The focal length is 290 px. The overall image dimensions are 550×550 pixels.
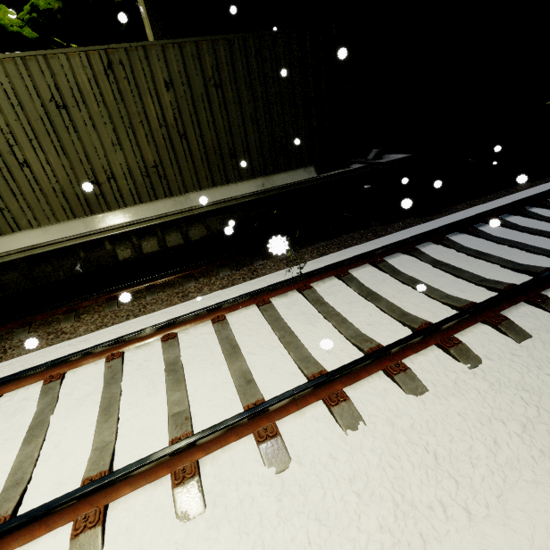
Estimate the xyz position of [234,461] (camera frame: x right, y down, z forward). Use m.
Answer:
(-0.36, 1.66, 2.57)

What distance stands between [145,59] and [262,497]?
6.04 m

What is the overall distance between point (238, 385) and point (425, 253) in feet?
13.6

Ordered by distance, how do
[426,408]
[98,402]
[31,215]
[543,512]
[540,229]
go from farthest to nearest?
[540,229]
[31,215]
[98,402]
[426,408]
[543,512]

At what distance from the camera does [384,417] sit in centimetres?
271

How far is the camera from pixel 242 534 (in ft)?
6.97

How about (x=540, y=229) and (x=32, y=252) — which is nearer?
(x=32, y=252)

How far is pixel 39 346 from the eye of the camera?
492cm

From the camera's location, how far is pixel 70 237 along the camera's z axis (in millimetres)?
4912

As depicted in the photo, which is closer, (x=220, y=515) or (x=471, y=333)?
(x=220, y=515)

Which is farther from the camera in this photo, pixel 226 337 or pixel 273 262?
pixel 273 262

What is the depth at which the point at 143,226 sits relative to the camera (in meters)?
5.27

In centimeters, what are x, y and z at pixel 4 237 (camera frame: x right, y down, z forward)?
(-448, -63, 469)

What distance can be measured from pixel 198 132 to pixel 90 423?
478 cm

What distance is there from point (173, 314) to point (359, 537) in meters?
4.03

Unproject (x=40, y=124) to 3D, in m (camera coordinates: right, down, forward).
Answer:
(-3.65, -2.34, 4.39)

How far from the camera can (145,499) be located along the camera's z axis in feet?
7.88

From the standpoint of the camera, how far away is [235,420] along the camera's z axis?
264 cm

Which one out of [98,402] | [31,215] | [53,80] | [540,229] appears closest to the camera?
[98,402]

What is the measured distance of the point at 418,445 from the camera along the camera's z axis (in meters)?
2.49

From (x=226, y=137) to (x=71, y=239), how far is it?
333 centimetres

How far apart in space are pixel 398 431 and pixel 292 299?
2.51 meters

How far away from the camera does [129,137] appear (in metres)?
4.85
